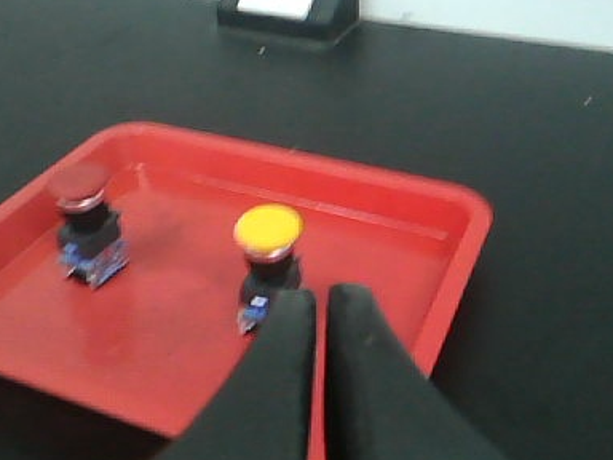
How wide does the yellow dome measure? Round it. 4 cm
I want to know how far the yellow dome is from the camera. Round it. 46 cm
